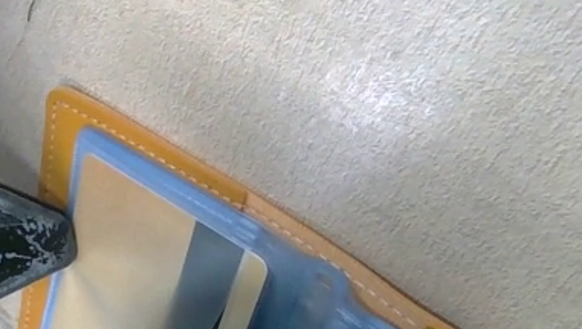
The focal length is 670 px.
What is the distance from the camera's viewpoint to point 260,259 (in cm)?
13.7

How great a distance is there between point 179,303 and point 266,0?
0.227 ft

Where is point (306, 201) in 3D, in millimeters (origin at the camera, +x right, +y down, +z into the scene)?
(3, 7, 134)

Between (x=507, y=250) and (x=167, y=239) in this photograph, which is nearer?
(x=507, y=250)

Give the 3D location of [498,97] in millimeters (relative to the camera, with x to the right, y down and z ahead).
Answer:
(32, -10, 112)

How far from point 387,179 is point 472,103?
20mm

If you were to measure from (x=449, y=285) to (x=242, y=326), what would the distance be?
0.149 ft

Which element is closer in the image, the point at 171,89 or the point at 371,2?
the point at 371,2

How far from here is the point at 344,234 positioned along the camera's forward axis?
0.432 feet

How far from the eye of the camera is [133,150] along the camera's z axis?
0.488ft

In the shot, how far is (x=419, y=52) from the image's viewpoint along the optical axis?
0.116 m

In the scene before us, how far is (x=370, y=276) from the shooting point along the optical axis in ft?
0.427

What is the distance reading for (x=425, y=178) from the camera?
0.121 m

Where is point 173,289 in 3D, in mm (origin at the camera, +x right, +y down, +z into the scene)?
(-27, 29, 150)

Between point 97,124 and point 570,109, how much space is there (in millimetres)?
97

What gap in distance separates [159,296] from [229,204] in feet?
0.103

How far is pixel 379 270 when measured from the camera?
5.12 inches

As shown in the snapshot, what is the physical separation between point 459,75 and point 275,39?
0.111 ft

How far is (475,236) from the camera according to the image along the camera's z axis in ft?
0.391

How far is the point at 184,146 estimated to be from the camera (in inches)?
5.71

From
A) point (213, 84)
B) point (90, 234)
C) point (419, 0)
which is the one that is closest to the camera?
point (419, 0)

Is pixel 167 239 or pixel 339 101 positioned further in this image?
pixel 167 239

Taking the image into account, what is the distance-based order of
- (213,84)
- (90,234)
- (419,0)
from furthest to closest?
1. (90,234)
2. (213,84)
3. (419,0)
